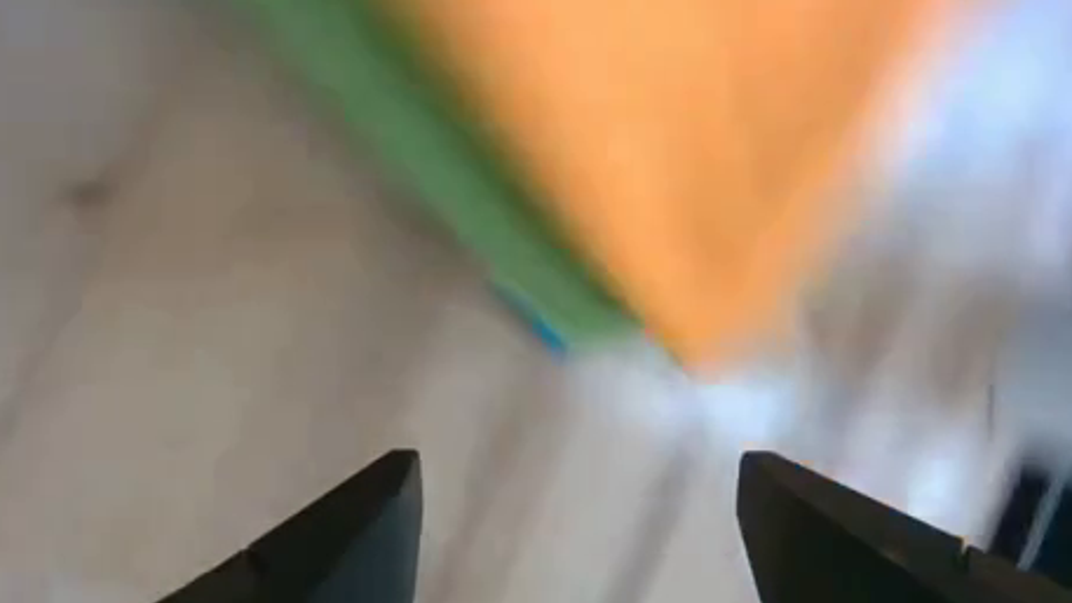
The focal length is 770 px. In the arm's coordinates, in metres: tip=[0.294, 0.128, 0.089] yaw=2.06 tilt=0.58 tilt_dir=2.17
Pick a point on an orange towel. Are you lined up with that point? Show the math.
Orange towel: pixel (669, 64)
Where the gripper would land: (347, 327)
Gap right in the picture ~ 0.053 m
Gap up in the picture ~ 0.060 m
Picture right, in the arm's axes = (cos(yaw), sin(yaw)) = (cos(2.06), sin(2.06)) = (-0.470, 0.883)
Picture up, in the arm's axes = (-sin(yaw), cos(yaw)) = (-0.883, -0.470)
Move = gap right * picture right + gap up * picture up = 0.053 * (-0.470, 0.883) + 0.060 * (-0.883, -0.470) = (-0.078, 0.019) m
New position = tip + move = (0.294, 0.128) + (-0.078, 0.019) = (0.216, 0.147) m
Length of the move = sqrt((-0.078)**2 + 0.019**2) = 0.080 m
Lined up (within 0.02 m)? 0.080 >= 0.02, so no
